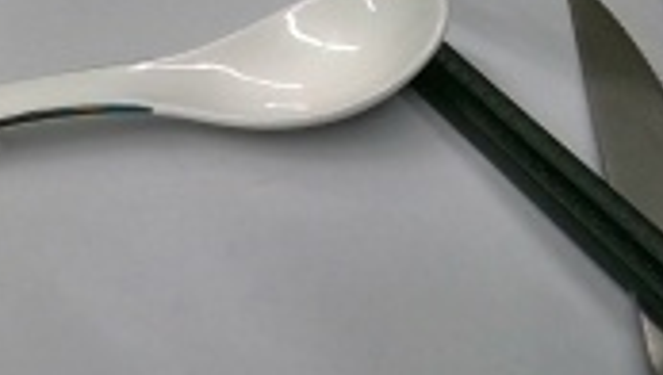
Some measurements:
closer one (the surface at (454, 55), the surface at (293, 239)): The surface at (293, 239)
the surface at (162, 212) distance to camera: 17.9 cm
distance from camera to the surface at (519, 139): 18.3 cm
